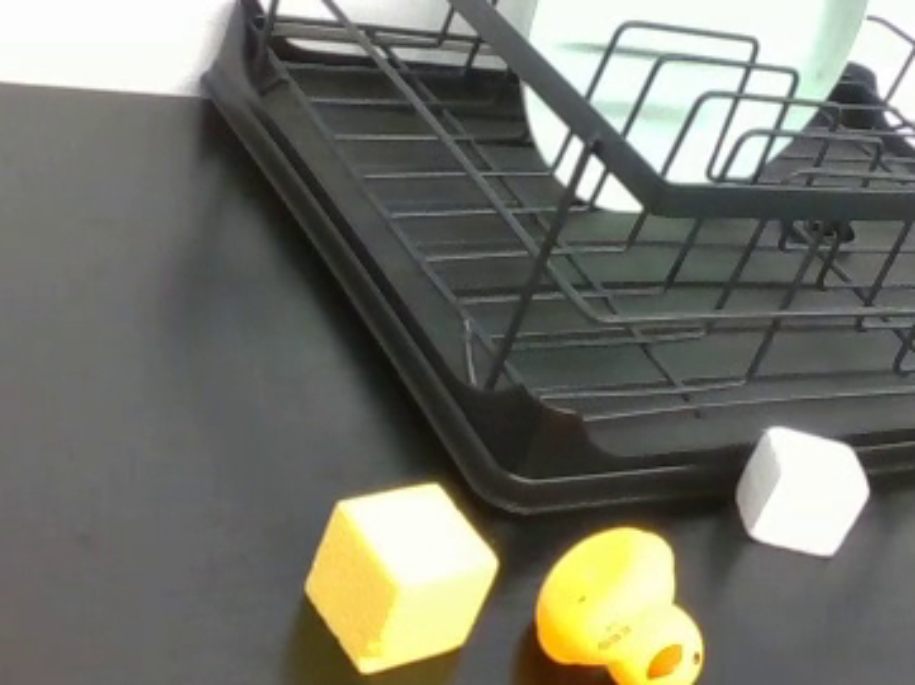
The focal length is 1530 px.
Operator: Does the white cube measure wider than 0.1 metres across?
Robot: Nope.
